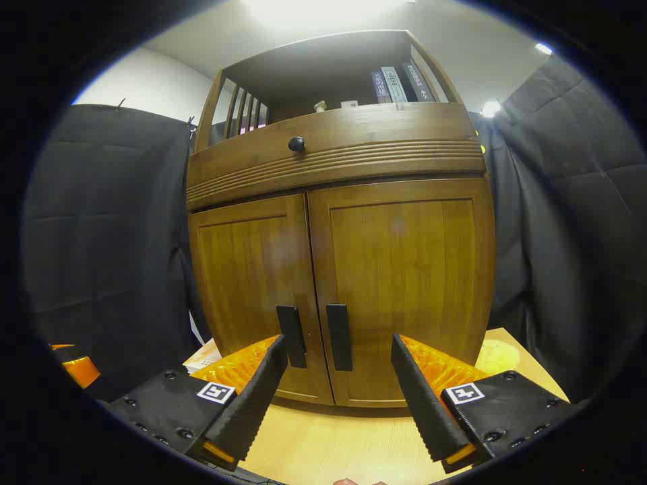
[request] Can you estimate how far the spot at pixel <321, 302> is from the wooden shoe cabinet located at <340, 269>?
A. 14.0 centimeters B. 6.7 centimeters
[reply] B.
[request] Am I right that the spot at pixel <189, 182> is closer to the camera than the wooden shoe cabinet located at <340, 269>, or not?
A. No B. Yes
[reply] A.
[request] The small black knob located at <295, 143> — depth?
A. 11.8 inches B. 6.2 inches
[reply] A.
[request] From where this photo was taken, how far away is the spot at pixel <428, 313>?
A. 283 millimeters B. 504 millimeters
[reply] A.
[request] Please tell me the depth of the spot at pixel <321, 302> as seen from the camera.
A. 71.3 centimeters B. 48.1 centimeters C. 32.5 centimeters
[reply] C.
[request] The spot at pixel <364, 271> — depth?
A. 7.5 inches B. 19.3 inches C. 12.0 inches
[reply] C.
